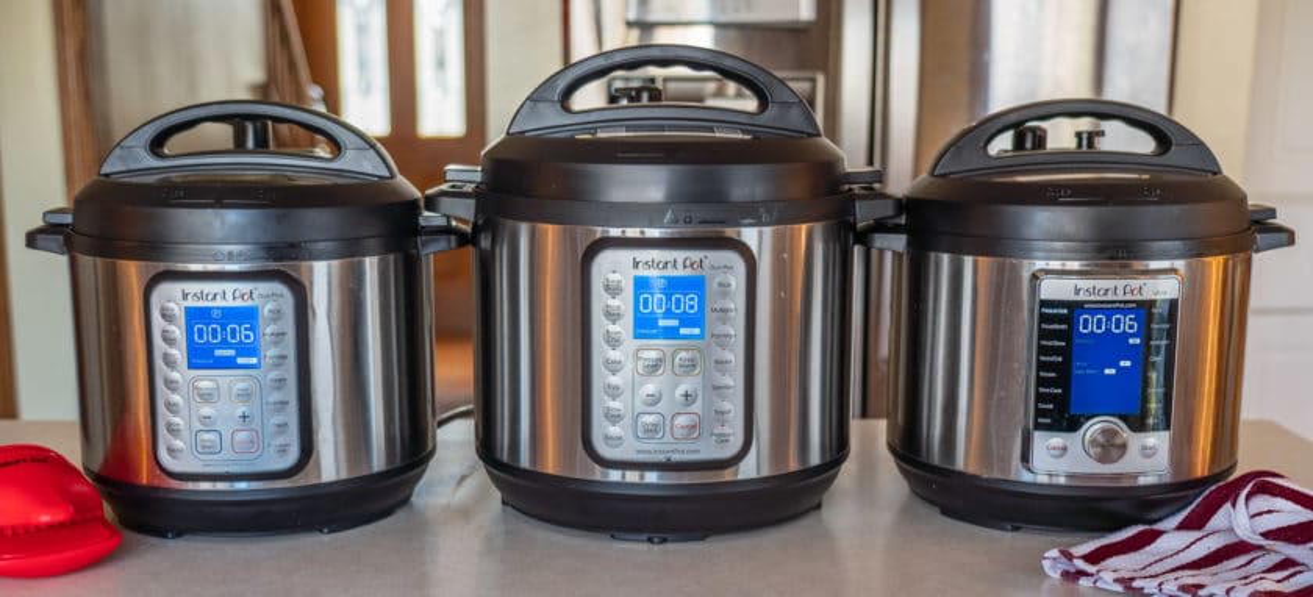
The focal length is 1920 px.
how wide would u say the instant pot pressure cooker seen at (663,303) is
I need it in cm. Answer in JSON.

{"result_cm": 35.6}

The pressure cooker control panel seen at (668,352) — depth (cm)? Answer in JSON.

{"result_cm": 137.1}

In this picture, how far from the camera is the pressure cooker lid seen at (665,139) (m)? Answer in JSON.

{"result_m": 1.396}

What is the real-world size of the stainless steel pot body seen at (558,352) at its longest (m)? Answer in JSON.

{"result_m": 0.269}

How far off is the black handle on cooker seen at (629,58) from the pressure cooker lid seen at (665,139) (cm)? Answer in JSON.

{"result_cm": 7.9}

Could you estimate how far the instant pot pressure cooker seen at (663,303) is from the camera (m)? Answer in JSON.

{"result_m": 1.362}

